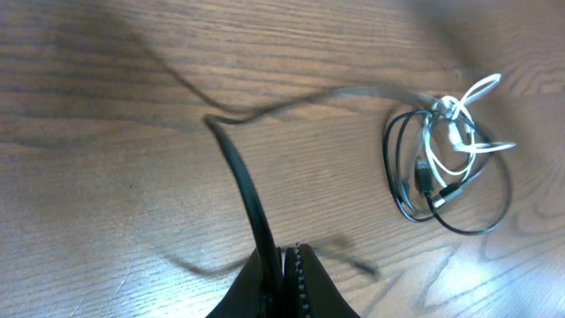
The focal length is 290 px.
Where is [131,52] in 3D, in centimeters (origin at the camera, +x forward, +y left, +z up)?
(21.1, 11.4, 7.9)

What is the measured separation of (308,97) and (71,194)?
0.678 feet

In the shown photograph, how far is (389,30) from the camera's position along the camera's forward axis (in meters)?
0.352

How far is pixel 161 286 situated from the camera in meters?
0.202

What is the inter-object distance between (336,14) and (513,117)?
0.372 meters

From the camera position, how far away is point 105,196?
0.633 ft

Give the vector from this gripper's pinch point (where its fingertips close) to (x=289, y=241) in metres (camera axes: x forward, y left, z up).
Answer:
(0.158, -0.005, -0.039)

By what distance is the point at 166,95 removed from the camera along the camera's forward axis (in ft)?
0.720

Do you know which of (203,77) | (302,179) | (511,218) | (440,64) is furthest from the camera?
(511,218)

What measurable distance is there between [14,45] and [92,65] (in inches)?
1.62

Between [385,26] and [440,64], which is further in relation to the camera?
[440,64]

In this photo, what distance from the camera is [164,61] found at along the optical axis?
0.728 feet

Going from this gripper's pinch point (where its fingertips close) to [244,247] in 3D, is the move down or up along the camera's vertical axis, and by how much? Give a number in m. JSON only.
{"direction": "down", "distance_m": 0.038}

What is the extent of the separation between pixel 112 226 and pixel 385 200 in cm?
25.7

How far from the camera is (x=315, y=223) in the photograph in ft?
0.882

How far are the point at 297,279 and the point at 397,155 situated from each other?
289 millimetres

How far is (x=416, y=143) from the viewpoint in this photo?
0.349 metres

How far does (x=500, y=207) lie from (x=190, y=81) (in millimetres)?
461

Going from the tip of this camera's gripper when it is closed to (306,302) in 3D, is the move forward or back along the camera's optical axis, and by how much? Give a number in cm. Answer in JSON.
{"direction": "back", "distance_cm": 3.2}

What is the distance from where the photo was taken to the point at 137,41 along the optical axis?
0.214m

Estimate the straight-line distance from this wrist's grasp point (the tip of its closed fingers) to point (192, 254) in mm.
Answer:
143

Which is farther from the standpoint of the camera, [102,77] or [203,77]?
[203,77]

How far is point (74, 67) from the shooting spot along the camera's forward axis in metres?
0.193

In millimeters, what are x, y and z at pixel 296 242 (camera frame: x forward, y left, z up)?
(257, -10, -74)

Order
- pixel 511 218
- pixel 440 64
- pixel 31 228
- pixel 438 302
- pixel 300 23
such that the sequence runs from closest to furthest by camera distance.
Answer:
pixel 31 228, pixel 300 23, pixel 438 302, pixel 440 64, pixel 511 218

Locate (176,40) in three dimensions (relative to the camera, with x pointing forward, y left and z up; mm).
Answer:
(228, 87, 95)
